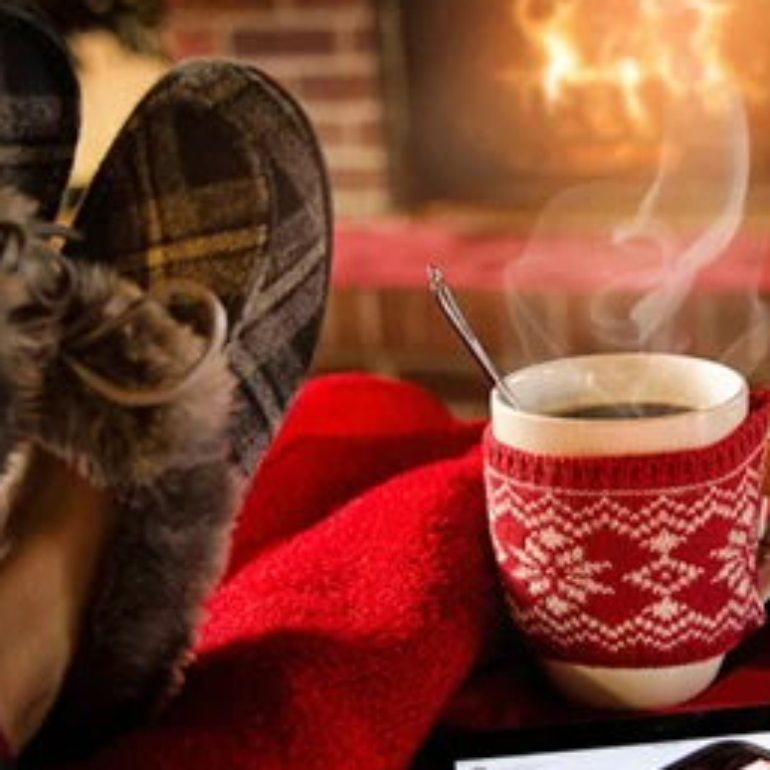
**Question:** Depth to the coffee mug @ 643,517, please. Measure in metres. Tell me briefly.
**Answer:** It's about 0.789m away.

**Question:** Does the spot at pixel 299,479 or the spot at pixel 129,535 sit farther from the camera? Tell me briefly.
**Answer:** The spot at pixel 299,479, by depth.

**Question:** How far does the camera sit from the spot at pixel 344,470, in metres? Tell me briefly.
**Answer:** Its depth is about 0.971m.

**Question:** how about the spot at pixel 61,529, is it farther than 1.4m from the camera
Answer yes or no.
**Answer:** No.

